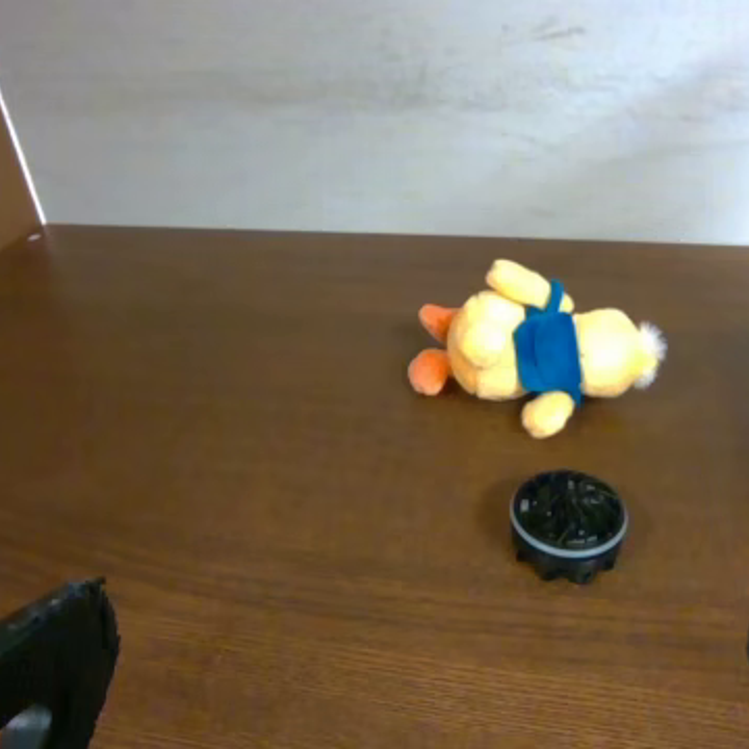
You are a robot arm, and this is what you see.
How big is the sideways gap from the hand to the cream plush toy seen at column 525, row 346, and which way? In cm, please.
Should be 4.9 cm right.
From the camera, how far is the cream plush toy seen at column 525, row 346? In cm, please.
Estimated at 37.9 cm.
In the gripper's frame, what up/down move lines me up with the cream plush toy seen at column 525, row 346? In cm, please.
Shift 8.0 cm down.
